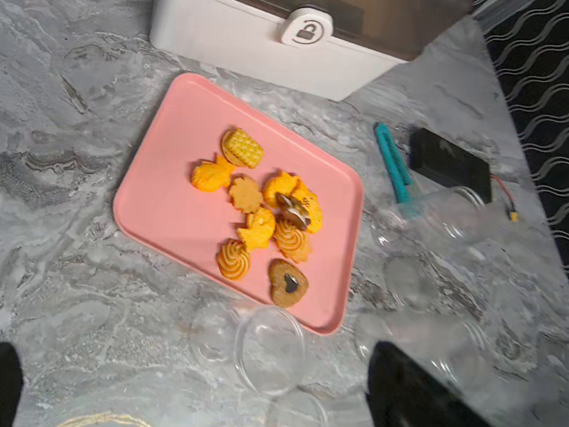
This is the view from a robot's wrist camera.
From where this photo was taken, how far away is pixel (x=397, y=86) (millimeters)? 683 millimeters
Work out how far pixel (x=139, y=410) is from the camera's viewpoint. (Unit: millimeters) 352 millimeters
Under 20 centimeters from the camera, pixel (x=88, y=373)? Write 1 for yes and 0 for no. 0
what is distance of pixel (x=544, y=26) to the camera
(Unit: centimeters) 82.6 centimeters
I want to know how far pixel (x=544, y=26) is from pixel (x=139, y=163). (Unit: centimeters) 85.1 centimeters
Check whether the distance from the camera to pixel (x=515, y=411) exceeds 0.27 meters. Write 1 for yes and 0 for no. 1
